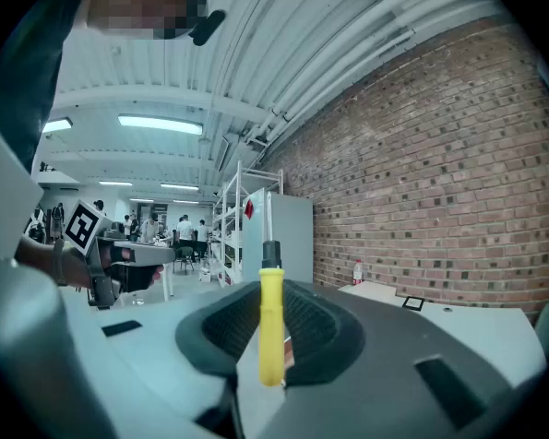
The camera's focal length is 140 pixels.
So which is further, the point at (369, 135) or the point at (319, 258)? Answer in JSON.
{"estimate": "point at (319, 258)"}
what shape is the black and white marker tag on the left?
It's square, tilted at an angle.
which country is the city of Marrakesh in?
Morocco
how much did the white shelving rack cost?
Can't tell the rack's price from a photo.
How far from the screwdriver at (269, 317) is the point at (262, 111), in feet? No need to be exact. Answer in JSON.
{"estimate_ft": 7}
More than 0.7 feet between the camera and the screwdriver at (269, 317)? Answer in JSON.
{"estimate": false}
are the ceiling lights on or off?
The ceiling lights are on.
